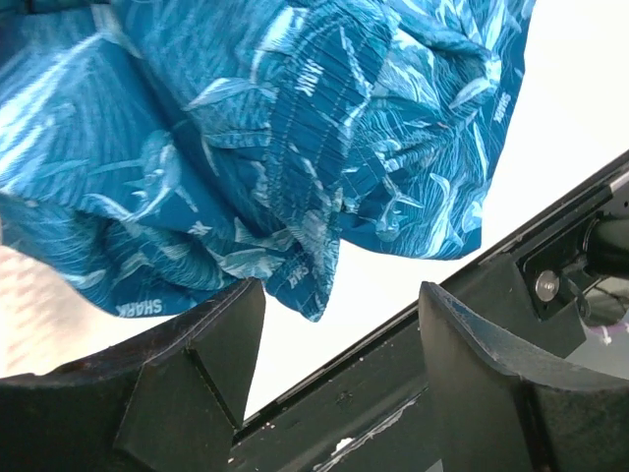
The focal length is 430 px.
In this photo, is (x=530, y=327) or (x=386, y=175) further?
(x=530, y=327)

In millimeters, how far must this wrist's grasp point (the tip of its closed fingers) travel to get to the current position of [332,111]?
88

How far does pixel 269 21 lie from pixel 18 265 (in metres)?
0.210

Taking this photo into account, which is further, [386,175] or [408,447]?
[408,447]

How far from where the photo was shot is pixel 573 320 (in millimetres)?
415

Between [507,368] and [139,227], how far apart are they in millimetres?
227

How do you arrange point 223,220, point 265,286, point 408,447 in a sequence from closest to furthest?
point 223,220, point 265,286, point 408,447

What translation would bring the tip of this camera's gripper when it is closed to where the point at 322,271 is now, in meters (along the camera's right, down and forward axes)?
(-0.004, 0.001, 0.086)

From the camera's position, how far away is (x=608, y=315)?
0.421 metres

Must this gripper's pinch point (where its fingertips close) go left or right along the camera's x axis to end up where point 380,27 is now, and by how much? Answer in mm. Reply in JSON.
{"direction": "right", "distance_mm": 23}

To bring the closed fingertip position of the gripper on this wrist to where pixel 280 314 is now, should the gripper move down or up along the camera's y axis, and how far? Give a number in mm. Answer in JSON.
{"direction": "down", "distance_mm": 41}

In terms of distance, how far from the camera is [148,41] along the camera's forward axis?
195 mm

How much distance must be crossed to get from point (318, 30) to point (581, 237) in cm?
34.5

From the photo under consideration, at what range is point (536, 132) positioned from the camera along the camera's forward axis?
0.383 meters

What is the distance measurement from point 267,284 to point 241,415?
0.150 m

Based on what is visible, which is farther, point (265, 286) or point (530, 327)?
point (530, 327)

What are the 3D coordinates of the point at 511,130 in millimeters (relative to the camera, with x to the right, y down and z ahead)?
(180, -96, 374)

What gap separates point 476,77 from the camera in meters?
0.290

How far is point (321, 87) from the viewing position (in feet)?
0.641

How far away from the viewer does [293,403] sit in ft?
1.097

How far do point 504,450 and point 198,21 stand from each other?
7.84 inches

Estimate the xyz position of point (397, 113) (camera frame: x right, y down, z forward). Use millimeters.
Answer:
(58, -85, 293)

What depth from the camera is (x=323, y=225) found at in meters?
0.206

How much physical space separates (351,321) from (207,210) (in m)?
0.164

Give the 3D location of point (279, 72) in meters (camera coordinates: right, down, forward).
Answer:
(-0.016, -0.075, 0.198)

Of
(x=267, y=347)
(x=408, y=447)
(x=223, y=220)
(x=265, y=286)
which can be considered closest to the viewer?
(x=223, y=220)

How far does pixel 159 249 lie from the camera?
0.851ft
